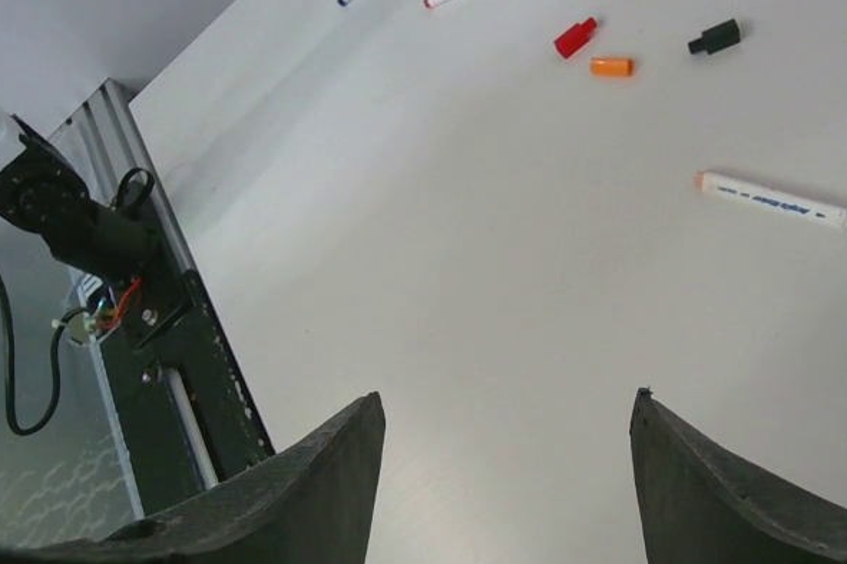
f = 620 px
Taking the red cap near (578, 33) as reference, the pen near (717, 183) appears on the right side in the photo.
With respect to the fingertips, the orange cap near (608, 65) shows up on the right side of the frame.
The vertical direction in the picture that takes the red cap near (578, 33) to the pen near (717, 183) is down.
Looking at the image, the orange cap near (608, 65) is positioned relative to the pen near (717, 183) in this vertical direction: up.
